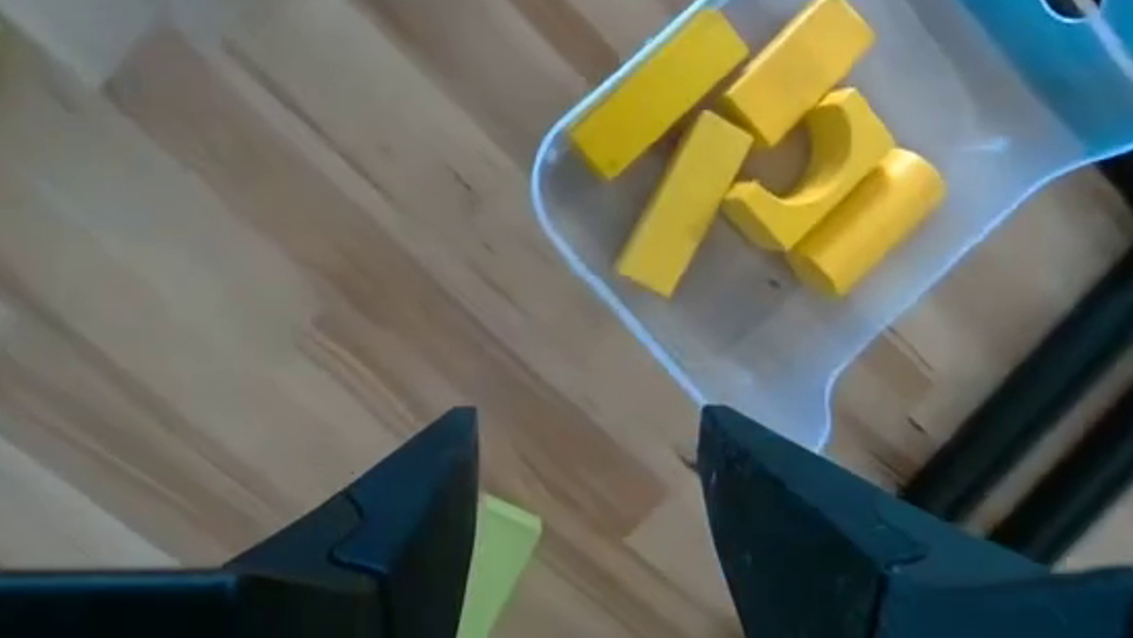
1. If the column index for the yellow bar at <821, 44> were accidentally copied from the light green block at <508, 531>, would it be too small or too large, with columns numbered left to right?
too small
2. Viewing this image upside down (turned, not mirrored), which side of the light green block at <508, 531> is the yellow bar on, right or left?
left
